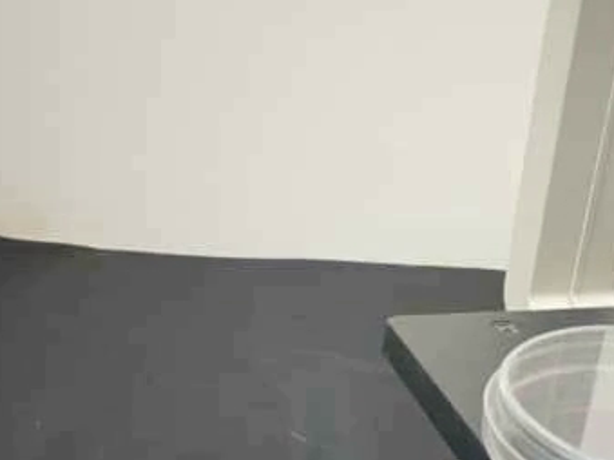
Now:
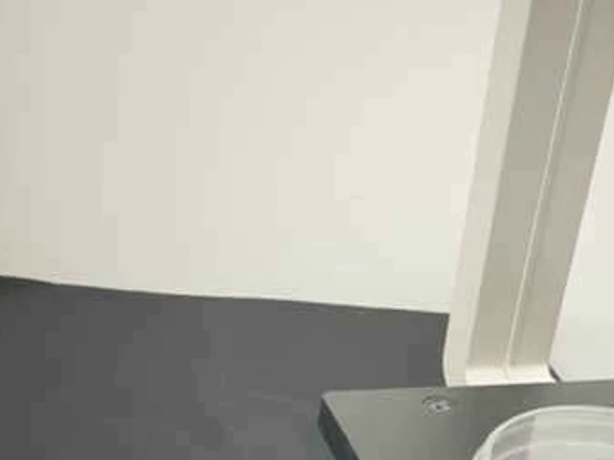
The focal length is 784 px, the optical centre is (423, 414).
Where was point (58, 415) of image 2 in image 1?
[112, 374]
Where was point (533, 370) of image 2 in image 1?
[598, 297]
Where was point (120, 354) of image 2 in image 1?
[168, 314]
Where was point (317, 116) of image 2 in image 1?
[355, 67]
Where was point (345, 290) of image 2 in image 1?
[386, 247]
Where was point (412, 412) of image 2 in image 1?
[478, 337]
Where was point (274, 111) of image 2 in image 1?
[311, 63]
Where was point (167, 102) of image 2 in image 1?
[204, 58]
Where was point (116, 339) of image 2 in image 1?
[163, 301]
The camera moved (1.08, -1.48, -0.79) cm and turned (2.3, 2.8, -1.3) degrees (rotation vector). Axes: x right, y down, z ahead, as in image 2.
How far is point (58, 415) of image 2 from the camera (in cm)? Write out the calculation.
Same point in image 1: (112, 374)
Lens distortion: small
Without the rotation = (112, 374) rotated by (-2.3, -2.8, 1.3) degrees = (68, 397)
Shift in y = 397 − 415 = -18 px
Pixels from centre = 397 − 414 = -17 px
Depth = (focal length × move down − pixels from centre × move ahead) ÷ shift = (784 × (-1.48) − (-17) × (-0.79)) ÷ (-18) = (-1160.32 − 13.43) ÷ (-18) = -1173.75 ÷ (-18) = 65.2 cm
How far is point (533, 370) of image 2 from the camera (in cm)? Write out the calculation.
Same point in image 1: (598, 297)
Lens distortion: small
Without the rotation = (598, 297) rotated by (-2.3, -2.8, 1.3) degrees = (560, 333)
Shift in y = 333 − 370 = -37 px
Pixels from centre = 333 − 414 = -81 px
Depth = (focal length × move down − pixels from centre × move ahead) ÷ shift = (784 × (-1.48) − (-81) × (-0.79)) ÷ (-37) = (-1160.32 − 63.99) ÷ (-37) = -1224.31 ÷ (-37) = 33.1 cm
